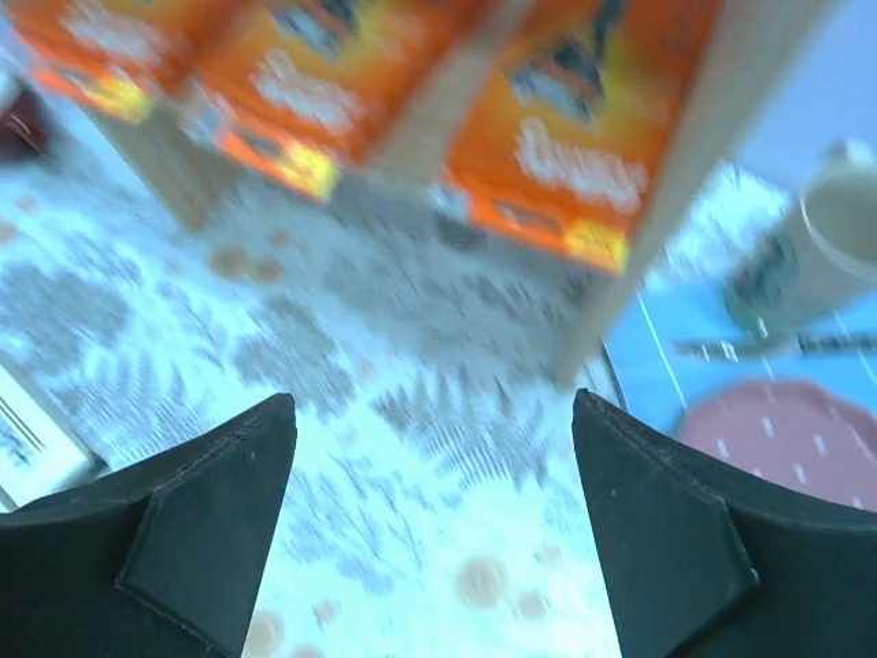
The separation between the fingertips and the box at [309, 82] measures 8.5 inches.
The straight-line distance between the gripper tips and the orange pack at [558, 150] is 6.7 inches.
